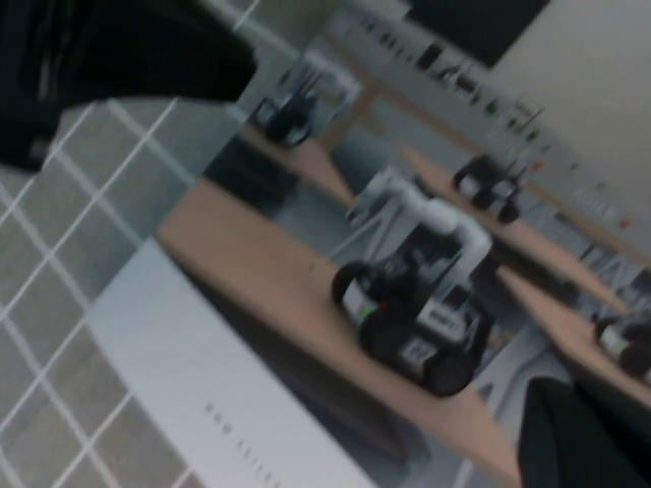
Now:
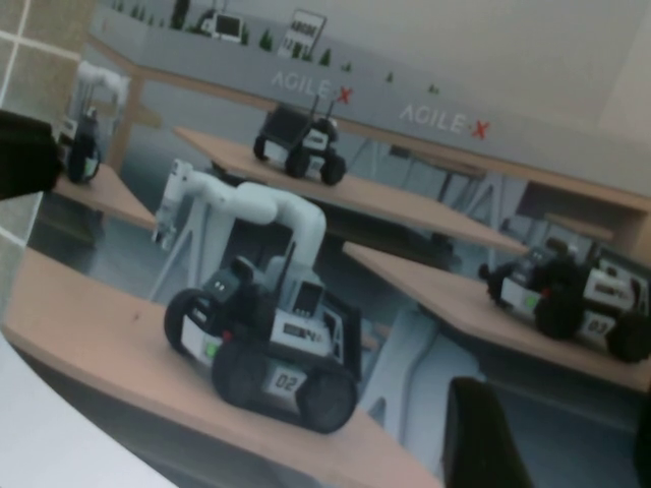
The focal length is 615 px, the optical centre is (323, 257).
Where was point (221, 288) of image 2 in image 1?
[390, 268]
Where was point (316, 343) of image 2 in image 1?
[452, 330]
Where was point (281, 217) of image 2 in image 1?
[457, 233]
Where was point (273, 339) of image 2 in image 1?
[419, 317]
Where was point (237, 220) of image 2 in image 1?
[420, 224]
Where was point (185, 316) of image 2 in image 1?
[353, 280]
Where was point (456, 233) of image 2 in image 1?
[583, 286]
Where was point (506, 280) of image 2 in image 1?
[608, 327]
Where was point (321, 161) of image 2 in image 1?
[503, 204]
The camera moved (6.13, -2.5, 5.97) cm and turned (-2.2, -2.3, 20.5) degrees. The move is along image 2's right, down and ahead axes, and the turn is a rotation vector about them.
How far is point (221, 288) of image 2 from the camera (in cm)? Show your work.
Same point in image 1: (390, 268)
Lens distortion: small
Without the rotation = (390, 268) rotated by (2.2, 2.3, -20.5) degrees = (410, 216)
Disparity in x = 410 - 221 = 189 px
Pixels from centre = 410 - 323 = 87 px
Depth = (focal length * move right - pixels from centre * move ahead) / disparity = (615 * 6.13 - 87 * 5.97) / 189 = (3769.95 - 519.39) / 189 = 3250.56 / 189 = 17.2 cm
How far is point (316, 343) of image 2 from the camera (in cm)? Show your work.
Same point in image 1: (452, 330)
Lens distortion: small
Without the rotation = (452, 330) rotated by (2.2, 2.3, -20.5) degrees = (491, 253)
Disparity in x = 491 - 316 = 175 px
Pixels from centre = 491 - 323 = 168 px
Depth = (focal length * move right - pixels from centre * move ahead) / disparity = (615 * 6.13 - 168 * 5.97) / 175 = (3769.95 - 1002.96) / 175 = 2766.99 / 175 = 15.8 cm
